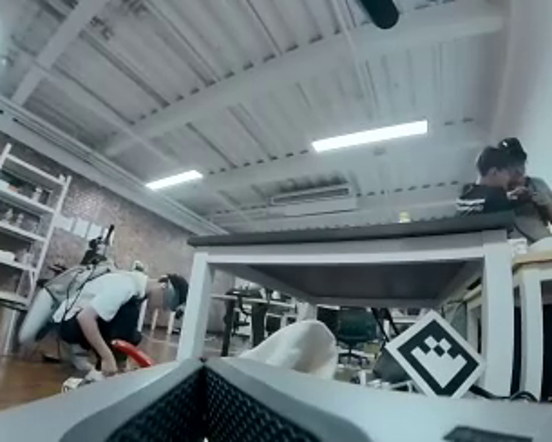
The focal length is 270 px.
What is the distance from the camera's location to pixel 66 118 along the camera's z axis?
3.243 m

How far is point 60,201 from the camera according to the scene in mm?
2897

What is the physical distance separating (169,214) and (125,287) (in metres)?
4.362

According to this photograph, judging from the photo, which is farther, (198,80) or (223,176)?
(223,176)

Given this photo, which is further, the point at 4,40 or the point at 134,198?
the point at 134,198

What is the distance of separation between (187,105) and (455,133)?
338.7 centimetres

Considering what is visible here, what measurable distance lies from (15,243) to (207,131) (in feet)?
10.605

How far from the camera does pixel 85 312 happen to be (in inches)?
45.50

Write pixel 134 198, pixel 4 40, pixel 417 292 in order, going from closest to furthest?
pixel 417 292 → pixel 4 40 → pixel 134 198

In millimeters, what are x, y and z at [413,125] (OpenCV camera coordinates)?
(1374, -911, 2604)

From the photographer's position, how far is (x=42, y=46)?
2.050m

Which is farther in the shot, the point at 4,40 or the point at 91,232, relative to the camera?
the point at 91,232

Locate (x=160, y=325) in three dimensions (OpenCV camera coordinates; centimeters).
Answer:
(-232.5, 220.3, 510.9)

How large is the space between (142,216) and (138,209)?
6.48 inches

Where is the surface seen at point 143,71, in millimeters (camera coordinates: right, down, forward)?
(-1438, -1747, 2650)

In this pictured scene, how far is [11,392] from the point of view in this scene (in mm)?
689

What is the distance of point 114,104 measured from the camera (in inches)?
122.68

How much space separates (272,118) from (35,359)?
351.1cm

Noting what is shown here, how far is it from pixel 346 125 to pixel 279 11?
1767 mm

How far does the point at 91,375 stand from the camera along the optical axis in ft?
3.672

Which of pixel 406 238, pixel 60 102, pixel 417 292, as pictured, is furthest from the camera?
pixel 60 102

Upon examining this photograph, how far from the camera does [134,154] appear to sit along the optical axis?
4.171 metres

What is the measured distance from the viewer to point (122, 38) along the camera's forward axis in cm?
220.4
